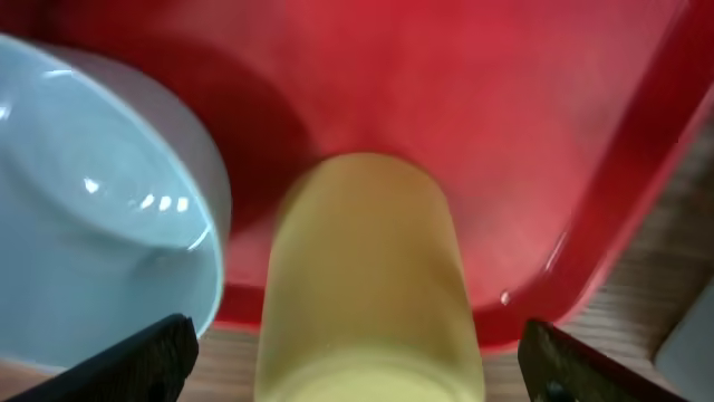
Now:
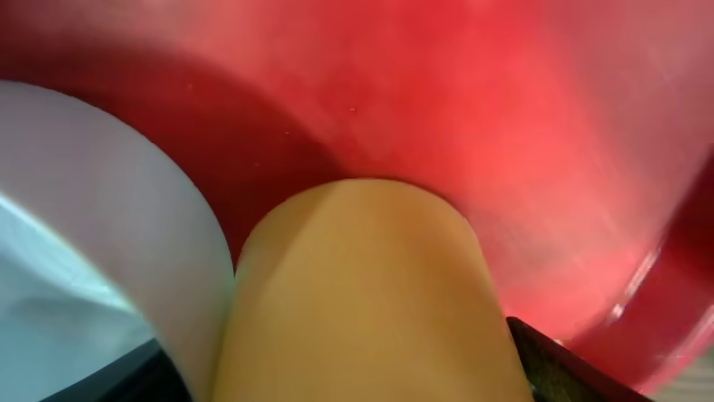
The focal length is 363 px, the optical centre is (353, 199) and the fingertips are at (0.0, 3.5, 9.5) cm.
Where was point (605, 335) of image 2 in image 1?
[534, 290]
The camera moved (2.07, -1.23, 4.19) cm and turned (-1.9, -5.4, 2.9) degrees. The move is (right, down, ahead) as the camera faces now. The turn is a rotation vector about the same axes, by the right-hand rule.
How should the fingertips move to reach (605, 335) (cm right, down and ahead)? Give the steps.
In image 1: (534, 290)
Lens distortion: small
Without the rotation = (534, 290) rotated by (1.9, 5.4, -2.9) degrees = (582, 271)
Parallax in y = 271 - 335 = -64 px
Pixels from centre = 271 - 199 = 72 px
Depth = (focal length * move down - pixels from centre * move ahead) / parallax = (363 * (-1.23) - 72 * 4.19) / (-64) = (-446.49 - 301.68) / (-64) = -748.17 / (-64) = 11.7 cm
Right of the camera = (x - centre x) * depth / focal length = (605 - 353) * 11.7 / 363 = 8.1 cm
Down from the camera = (y - centre y) * depth / focal length = (335 - 199) * 11.7 / 363 = 4.4 cm
Offset = (right, down, depth) - fingertips = (8.1, 4.4, 11.7) - (0.0, 3.5, 9.5) = (8.1, 0.9, 2.2) cm
Between the fingers? no
